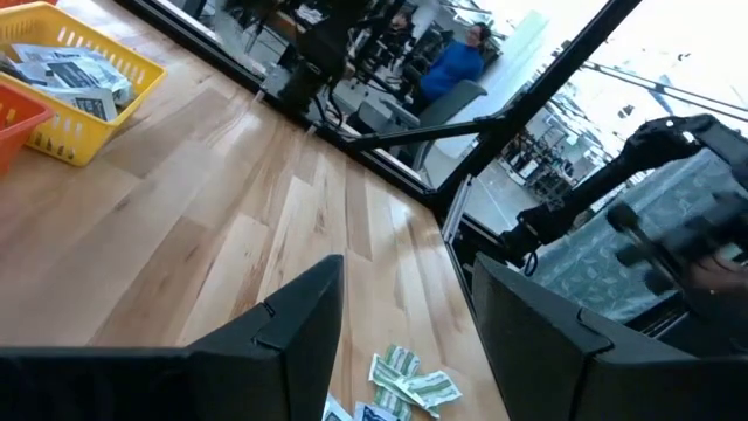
- As a diptych made by cutting this image in two, which panel shows the part of the yellow basket @ (74, 135), right or left?
- left
- If a grasp were aimed at the exact centre of this view, on which side of the gripper would the red basket @ (25, 112) be, right or left?
- left
